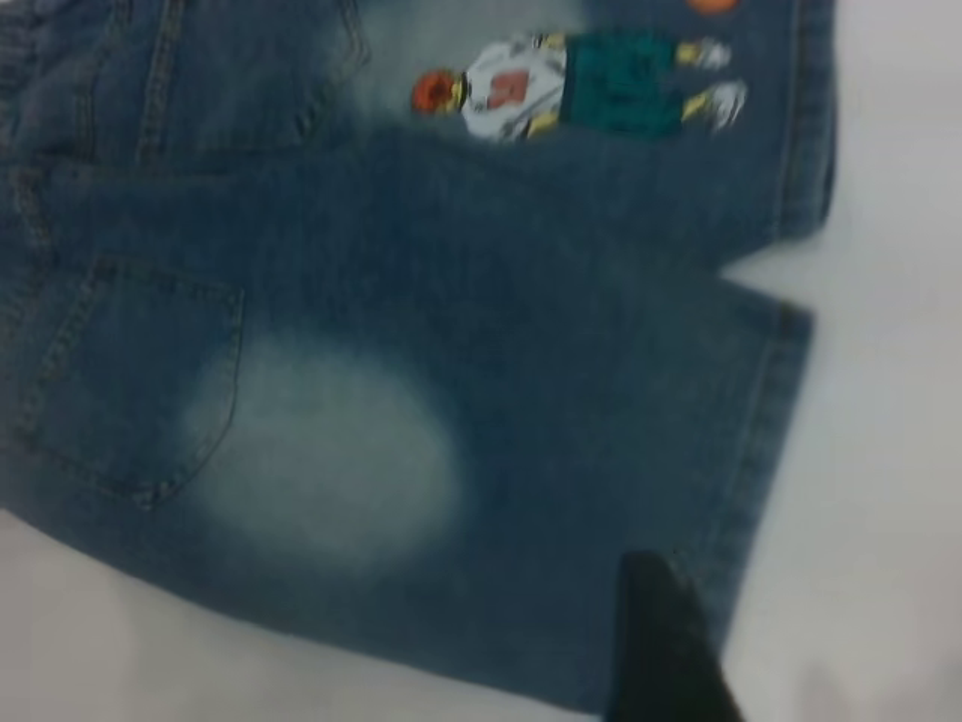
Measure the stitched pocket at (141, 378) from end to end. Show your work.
Actual size: about 11.3 cm
Edges: (91, 484), (190, 278)
Size in the image = sqrt((190 - 91)^2 + (484 - 278)^2) = 229 px
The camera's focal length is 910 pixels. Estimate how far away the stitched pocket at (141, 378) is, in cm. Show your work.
Depth = focal length * actual size / size in the image = 910 * 11.3 / 229 = 44.9 cm
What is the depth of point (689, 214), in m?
0.41
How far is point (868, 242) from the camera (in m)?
0.38
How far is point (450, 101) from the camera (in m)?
0.47
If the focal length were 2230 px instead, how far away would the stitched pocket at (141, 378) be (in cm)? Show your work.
Depth = focal length * actual size / size in the image = 2230 * 11.3 / 229 = 110.0 cm
